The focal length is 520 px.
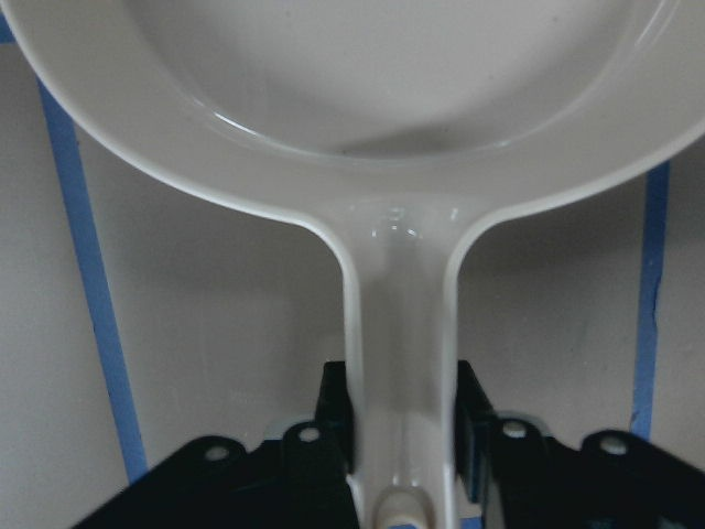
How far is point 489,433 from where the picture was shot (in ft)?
0.369

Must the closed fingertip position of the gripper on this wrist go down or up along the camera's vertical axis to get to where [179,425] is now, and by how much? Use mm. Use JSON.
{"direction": "down", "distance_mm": 34}

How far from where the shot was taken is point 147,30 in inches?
6.86

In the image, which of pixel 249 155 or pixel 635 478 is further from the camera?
pixel 249 155

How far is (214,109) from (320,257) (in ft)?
0.232

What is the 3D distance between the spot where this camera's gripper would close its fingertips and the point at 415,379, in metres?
0.011

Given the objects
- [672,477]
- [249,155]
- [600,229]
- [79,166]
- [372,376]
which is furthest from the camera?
[600,229]

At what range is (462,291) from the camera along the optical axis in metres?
0.224

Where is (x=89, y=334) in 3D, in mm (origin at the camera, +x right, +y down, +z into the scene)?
(-114, 30, 217)

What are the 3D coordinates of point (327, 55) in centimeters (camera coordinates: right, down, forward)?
(-1.2, -7.4, 18.4)

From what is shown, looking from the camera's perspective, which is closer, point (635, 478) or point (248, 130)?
point (635, 478)

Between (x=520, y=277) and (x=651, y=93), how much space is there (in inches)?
3.57

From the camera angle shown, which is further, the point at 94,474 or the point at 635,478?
the point at 94,474

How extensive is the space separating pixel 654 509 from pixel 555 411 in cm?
15.8

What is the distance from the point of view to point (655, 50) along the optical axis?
168 mm

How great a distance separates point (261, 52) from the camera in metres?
0.183

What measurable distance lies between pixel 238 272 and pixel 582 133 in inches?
5.50

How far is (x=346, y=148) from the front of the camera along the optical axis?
193 mm

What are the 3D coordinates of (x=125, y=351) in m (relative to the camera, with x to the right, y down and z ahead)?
(-0.101, 0.038, 0.220)

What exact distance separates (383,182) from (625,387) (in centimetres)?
16.0

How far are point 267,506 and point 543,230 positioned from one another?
16.6 cm

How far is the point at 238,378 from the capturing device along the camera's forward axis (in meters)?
0.226

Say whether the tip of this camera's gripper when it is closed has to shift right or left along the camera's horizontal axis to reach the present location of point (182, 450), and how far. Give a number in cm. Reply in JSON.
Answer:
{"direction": "left", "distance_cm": 4.8}

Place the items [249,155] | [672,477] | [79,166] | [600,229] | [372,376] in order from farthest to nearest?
[600,229]
[79,166]
[249,155]
[372,376]
[672,477]

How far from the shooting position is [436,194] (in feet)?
0.515

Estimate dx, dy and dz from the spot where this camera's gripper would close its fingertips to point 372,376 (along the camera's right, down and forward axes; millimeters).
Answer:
(-8, -6, -10)

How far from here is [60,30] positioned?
0.478 ft
